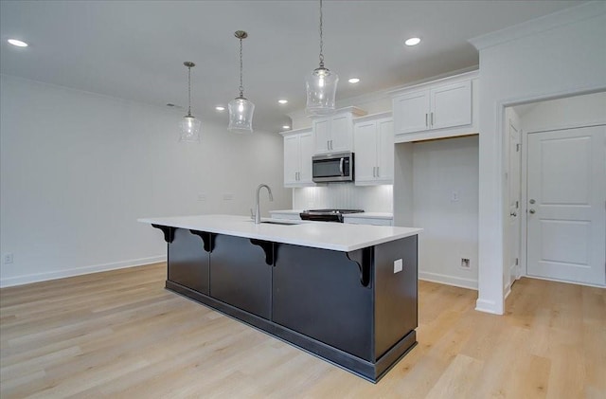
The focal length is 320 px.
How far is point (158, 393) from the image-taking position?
6.03ft

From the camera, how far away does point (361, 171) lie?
4473 mm

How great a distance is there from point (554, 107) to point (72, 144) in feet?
21.3

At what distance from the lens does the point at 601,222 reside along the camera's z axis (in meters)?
3.74

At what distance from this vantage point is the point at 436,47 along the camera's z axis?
320 cm

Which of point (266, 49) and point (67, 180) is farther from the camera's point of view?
point (67, 180)

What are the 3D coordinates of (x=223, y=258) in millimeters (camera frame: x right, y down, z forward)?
(-777, 577, 3100)

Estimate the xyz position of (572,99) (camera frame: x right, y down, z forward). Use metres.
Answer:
(3.34, -1.25, 3.91)

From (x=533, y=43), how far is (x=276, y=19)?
2.27 metres

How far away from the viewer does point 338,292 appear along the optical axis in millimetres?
2168

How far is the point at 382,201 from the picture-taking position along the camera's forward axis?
4.66 meters

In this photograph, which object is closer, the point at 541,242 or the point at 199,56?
the point at 199,56

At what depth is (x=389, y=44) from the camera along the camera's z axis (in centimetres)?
312

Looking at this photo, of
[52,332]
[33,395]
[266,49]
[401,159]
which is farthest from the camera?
[401,159]

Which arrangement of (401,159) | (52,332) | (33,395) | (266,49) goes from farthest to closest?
(401,159), (266,49), (52,332), (33,395)

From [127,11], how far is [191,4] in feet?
1.87

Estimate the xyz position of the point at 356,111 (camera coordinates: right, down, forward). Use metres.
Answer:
(0.77, -1.27, 4.55)

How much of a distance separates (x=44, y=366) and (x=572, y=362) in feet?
11.7

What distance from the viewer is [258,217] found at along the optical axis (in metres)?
3.04

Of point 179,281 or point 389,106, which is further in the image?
point 389,106

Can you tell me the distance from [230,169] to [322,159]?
2.39m

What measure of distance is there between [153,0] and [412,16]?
81.3 inches

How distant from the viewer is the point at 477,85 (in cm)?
323
